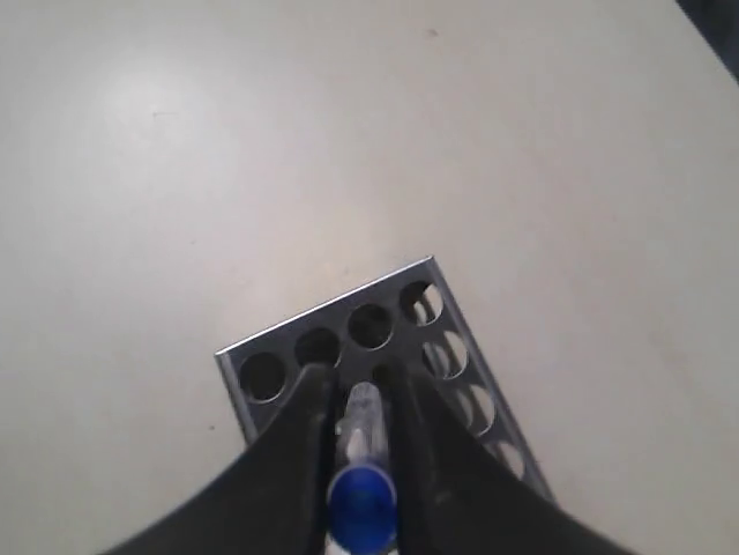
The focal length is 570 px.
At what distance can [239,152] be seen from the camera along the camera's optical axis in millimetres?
377

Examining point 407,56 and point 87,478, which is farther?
point 407,56

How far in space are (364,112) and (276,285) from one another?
0.14 meters

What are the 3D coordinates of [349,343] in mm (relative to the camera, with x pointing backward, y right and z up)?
(-255, -8, -41)

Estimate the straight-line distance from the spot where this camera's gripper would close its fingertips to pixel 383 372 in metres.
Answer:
0.14

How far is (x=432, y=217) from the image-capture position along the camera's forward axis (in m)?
0.37

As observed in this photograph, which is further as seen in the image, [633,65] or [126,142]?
[633,65]

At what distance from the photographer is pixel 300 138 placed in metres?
0.38

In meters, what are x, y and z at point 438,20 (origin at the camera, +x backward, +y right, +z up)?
(-0.426, 0.052, 0.173)

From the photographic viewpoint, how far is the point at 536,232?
0.38 meters

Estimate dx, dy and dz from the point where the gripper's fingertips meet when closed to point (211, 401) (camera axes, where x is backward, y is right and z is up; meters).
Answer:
(-0.204, -0.088, -0.052)

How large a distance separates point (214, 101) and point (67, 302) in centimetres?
15.9

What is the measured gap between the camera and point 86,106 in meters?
0.38

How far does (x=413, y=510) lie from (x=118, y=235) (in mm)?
315

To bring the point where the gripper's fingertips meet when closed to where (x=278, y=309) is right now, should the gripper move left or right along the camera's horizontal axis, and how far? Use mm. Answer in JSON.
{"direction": "left", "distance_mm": 53}

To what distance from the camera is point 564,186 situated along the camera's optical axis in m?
0.39

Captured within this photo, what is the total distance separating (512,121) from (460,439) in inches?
13.66

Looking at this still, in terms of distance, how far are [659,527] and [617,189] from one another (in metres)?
0.21

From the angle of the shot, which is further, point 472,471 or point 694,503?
point 694,503

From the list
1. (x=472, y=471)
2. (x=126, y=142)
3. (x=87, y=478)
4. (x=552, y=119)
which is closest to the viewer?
(x=472, y=471)

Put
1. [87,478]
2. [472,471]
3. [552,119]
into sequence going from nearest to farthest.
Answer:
1. [472,471]
2. [87,478]
3. [552,119]

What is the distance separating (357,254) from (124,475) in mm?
179

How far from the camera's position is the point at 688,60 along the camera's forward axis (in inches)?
16.91

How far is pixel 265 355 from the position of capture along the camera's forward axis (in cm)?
25.2

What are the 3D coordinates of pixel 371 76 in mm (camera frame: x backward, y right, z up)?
(-405, 2, 125)

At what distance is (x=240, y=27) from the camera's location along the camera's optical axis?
411mm

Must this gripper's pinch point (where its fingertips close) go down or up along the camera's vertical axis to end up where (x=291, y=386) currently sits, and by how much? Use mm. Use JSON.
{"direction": "down", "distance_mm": 26}
